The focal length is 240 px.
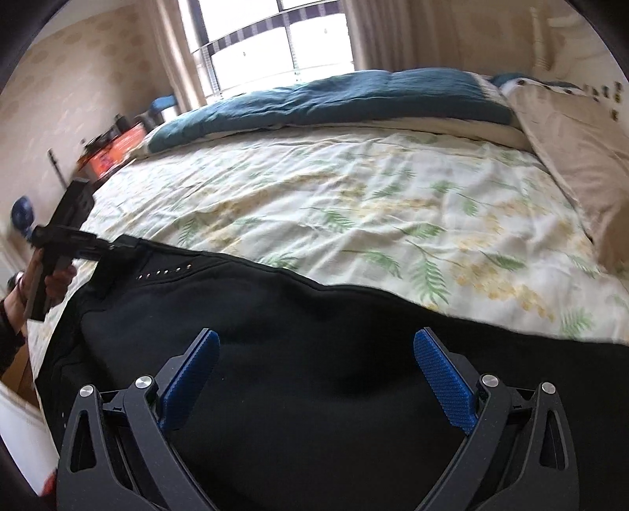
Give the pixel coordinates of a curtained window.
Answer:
(274, 39)

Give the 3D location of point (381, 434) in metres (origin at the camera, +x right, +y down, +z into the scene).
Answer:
(0.036, 0.097, 0.108)

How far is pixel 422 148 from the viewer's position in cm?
37.7

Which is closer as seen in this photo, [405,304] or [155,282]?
[405,304]

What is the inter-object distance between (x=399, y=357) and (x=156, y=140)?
3.822 ft

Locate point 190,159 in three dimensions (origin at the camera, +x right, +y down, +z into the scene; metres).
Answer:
(-0.369, -0.301, 0.583)

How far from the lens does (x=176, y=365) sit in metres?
0.077

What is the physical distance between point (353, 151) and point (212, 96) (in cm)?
189.9

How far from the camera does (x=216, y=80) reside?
1.435 meters

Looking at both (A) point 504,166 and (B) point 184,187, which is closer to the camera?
(A) point 504,166

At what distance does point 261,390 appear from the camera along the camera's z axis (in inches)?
5.37

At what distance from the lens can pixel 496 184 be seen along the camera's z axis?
0.871ft

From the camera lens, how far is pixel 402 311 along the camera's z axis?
0.473 ft

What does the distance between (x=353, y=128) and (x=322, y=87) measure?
213 mm

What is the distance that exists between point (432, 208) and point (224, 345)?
0.847 ft

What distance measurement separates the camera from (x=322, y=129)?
508 mm

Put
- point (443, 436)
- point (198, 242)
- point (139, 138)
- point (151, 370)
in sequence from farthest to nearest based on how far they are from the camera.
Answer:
point (139, 138)
point (198, 242)
point (151, 370)
point (443, 436)

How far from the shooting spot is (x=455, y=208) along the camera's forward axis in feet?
0.819
